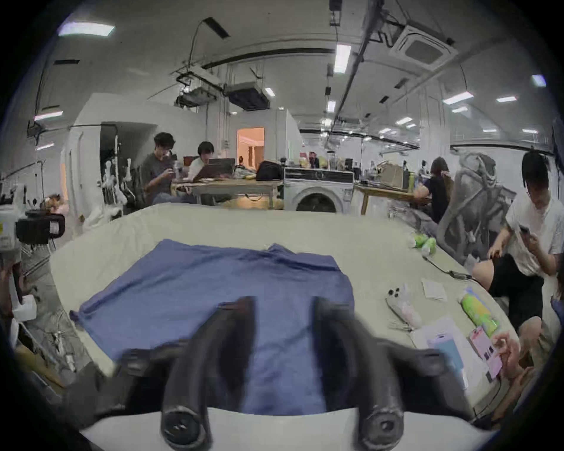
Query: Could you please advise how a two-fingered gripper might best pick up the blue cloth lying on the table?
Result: Pinch an edge or raised fold, then lift gently.
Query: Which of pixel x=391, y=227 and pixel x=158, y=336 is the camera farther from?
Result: pixel x=391, y=227
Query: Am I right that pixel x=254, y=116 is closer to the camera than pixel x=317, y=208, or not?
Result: no
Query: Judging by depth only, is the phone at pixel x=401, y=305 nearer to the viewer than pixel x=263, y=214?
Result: yes
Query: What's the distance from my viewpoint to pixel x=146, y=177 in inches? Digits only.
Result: 53.3
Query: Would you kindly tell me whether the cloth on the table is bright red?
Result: No, it is blue.
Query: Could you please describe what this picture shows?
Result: A blue cloth is spread on a pale table with a few small items to the right, blurry dark gripper parts in the foreground, and several people and a front-loading washing machine in a large workshop-like room behind.
